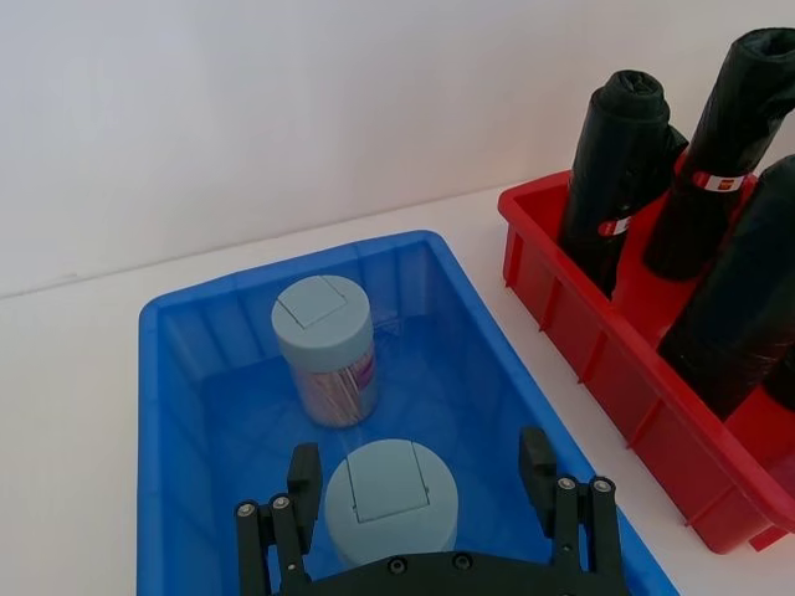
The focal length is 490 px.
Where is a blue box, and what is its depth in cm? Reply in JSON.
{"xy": [221, 422], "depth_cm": 28.7}
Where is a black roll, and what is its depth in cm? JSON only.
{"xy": [752, 96], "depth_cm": 25.6}
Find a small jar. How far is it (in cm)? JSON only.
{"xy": [321, 322], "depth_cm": 23.4}
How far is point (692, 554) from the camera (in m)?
0.235
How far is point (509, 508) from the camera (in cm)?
24.7
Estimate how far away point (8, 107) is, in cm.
28.5
